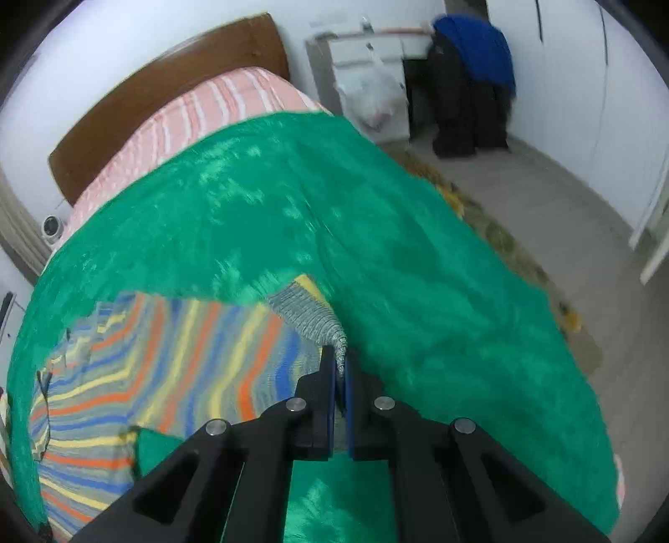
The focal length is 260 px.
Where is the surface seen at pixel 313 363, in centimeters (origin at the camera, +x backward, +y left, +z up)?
(-17.7, 1.6, -5.1)

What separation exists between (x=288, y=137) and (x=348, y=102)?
0.892 meters

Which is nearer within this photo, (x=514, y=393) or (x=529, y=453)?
(x=529, y=453)

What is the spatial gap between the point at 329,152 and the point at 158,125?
1.186 metres

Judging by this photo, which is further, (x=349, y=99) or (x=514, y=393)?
(x=349, y=99)

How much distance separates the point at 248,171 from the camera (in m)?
0.395

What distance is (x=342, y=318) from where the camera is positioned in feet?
0.662

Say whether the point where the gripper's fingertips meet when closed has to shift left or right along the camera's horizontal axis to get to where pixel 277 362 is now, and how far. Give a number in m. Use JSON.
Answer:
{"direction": "left", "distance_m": 0.045}

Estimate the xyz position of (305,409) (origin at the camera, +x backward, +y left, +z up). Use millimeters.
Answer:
(-77, 10, -38)

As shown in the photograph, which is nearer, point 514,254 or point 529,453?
point 529,453

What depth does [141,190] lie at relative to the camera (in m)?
0.592

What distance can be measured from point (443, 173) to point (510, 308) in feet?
4.109

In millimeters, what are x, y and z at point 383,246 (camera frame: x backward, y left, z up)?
(-243, -44, 41)

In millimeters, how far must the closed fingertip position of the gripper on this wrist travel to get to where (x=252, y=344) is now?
99

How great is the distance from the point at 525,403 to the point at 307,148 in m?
0.500

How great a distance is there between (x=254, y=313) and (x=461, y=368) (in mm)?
170

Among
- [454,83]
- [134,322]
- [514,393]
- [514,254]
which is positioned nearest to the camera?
[514,393]

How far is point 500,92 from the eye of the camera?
0.991m

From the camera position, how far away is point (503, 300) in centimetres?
20.2

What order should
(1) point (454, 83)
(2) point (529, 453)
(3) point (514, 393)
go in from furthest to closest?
(1) point (454, 83)
(3) point (514, 393)
(2) point (529, 453)

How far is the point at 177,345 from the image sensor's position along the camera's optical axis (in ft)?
0.711

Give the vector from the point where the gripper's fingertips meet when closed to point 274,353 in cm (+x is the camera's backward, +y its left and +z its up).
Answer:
(-6.1, 4.8, -1.2)

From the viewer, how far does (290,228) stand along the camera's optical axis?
0.278 metres

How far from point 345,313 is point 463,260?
131 mm

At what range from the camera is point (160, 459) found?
155mm

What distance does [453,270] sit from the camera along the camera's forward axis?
22.2 centimetres

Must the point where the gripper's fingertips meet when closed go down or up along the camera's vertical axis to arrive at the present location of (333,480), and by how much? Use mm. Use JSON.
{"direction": "down", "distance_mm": 85}
